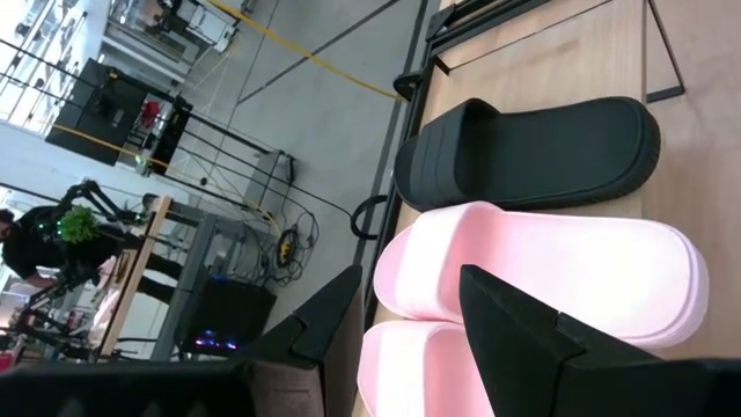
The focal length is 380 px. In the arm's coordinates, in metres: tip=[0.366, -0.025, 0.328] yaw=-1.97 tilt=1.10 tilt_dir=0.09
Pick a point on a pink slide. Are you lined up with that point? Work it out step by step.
Pink slide: pixel (544, 272)
Spot straight below the gripper: (584, 356)
Offset right in the image ≈ -0.013 m
Offset up in the image ≈ 0.055 m
Image right, in the arm's axes = (cos(yaw), sin(yaw)) = (cos(-1.97), sin(-1.97)) = (-0.389, -0.921)
Image up, in the arm's axes = (-sin(yaw), cos(yaw)) = (0.921, -0.389)
Move = offset right × image right + offset up × image up = -0.013 × (-0.389, -0.921) + 0.055 × (0.921, -0.389) = (0.056, -0.009) m
Goal = tip + move = (0.366, -0.025) + (0.056, -0.009) = (0.422, -0.034) m
Length of the move = √(0.056² + (-0.009)²) = 0.057 m
Lined up (within 0.02 m)? 0.057 ≥ 0.02, so no
